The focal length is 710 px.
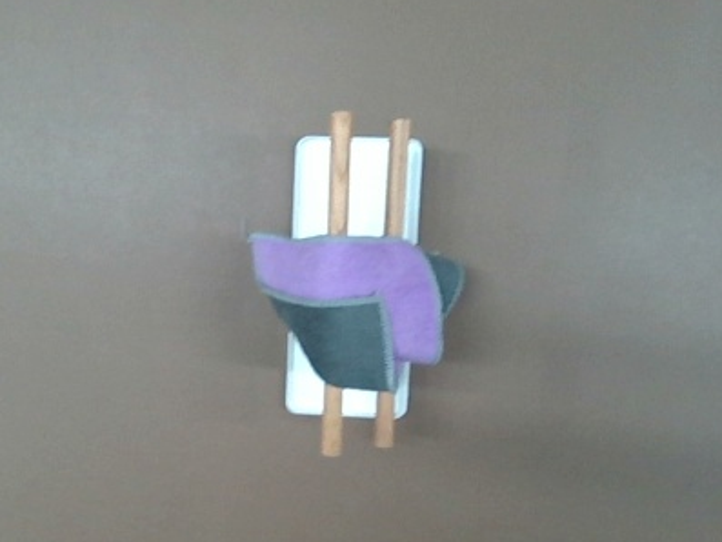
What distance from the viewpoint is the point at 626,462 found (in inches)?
25.22

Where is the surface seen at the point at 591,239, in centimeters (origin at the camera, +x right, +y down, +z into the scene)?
(19.5, -2.6, 63.1)

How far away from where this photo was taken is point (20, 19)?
1.978ft

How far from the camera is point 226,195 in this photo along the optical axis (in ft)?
2.024

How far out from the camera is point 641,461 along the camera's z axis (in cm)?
64.1

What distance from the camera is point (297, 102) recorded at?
0.616m

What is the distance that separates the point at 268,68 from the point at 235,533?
41.9 centimetres

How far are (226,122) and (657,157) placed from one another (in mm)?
366

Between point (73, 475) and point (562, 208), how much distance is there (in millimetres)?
501

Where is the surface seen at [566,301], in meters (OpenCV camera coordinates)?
(0.176, 0.027, 0.633)

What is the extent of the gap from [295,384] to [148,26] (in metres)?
0.336

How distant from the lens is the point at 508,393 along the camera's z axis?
0.634 metres

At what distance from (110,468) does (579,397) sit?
43.0 cm

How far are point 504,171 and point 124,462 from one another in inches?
16.83

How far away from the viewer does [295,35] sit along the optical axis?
614 mm

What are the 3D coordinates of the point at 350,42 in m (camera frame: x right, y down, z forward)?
(-0.011, -0.192, 0.616)

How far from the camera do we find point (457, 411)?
0.633m

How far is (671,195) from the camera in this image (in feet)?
2.074
